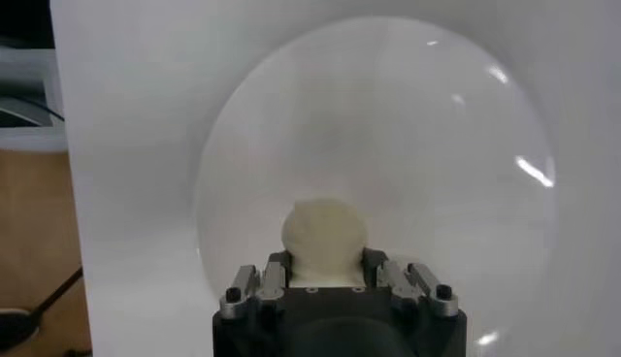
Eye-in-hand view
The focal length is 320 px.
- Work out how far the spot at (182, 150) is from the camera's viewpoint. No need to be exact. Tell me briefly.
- Somewhere near 27 centimeters.
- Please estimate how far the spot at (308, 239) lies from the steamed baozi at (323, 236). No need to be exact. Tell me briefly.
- They're about 1 centimeter apart.
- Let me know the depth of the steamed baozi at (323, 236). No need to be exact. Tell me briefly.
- Roughly 22 centimeters.
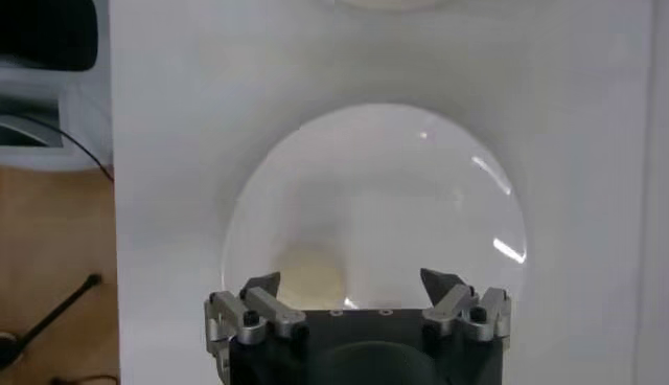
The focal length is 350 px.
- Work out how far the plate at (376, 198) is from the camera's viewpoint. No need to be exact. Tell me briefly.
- Somewhere near 35 centimeters.
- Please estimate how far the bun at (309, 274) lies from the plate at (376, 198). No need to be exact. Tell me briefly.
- They're about 10 centimeters apart.
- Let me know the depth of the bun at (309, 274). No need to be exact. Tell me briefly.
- Roughly 35 centimeters.
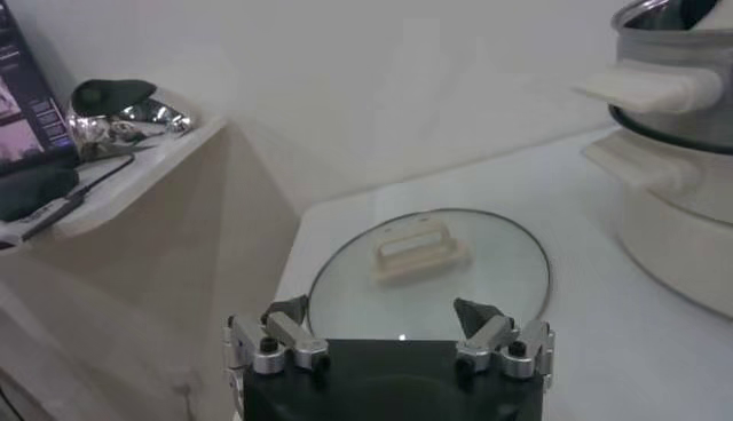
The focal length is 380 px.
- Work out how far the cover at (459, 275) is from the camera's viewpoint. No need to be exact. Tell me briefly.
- Somewhere near 43 centimeters.
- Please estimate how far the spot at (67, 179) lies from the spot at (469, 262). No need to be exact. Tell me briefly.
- They're about 50 centimeters apart.
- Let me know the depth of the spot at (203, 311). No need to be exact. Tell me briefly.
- Roughly 85 centimeters.
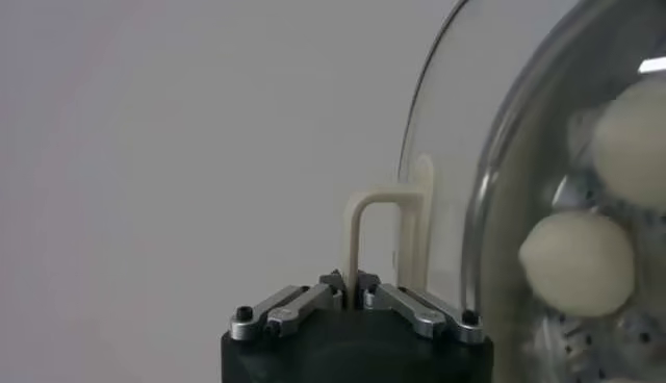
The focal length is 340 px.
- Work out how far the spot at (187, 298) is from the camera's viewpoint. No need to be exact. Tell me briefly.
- Somewhere near 52 centimeters.
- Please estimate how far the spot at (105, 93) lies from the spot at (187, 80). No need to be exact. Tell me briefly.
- They're about 11 centimeters apart.
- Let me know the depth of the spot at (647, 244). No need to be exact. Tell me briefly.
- Roughly 23 centimeters.
